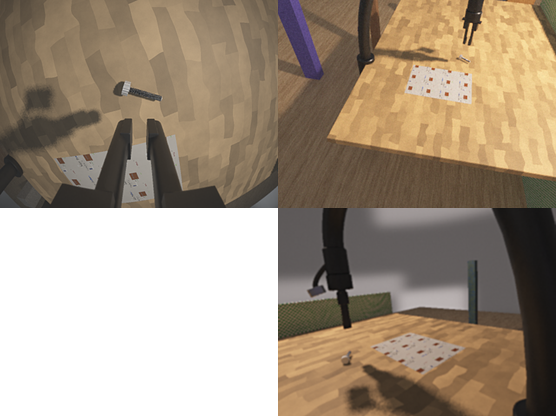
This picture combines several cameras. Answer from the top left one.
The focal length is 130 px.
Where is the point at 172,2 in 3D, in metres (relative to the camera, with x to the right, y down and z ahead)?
(0.058, -0.175, 0.176)

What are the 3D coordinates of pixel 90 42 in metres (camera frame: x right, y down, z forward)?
(-0.083, -0.104, 0.194)

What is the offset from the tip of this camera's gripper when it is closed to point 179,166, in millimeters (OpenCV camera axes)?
(95, 122, 155)

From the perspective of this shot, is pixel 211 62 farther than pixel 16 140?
No

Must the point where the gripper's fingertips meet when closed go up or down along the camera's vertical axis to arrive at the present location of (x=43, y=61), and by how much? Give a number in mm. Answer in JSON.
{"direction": "up", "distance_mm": 107}

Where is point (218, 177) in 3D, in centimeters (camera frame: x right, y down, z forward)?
(23.9, 22.1, 30.2)

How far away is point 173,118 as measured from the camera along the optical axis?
9.36 inches

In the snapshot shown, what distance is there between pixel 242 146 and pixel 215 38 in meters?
0.288

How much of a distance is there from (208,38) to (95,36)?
7.81 inches

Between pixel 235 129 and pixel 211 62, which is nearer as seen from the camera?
pixel 211 62

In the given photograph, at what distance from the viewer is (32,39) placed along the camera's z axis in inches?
7.19

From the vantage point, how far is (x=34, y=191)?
1.156 m

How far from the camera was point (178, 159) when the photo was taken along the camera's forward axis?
0.268 m

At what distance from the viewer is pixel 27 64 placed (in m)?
0.197

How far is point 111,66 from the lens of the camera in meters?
0.208

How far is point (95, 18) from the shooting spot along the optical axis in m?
0.182

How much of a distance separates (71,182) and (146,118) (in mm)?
288

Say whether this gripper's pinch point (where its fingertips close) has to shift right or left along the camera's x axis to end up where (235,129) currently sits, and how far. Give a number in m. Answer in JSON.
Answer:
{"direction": "right", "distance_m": 0.231}

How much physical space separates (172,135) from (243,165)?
0.307m

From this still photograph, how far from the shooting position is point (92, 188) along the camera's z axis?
295 millimetres

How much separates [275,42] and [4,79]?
0.709 m

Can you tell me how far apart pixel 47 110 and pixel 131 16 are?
241mm

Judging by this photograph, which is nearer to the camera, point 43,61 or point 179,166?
point 43,61

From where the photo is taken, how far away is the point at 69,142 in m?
0.250

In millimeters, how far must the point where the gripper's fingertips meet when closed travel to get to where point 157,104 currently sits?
116
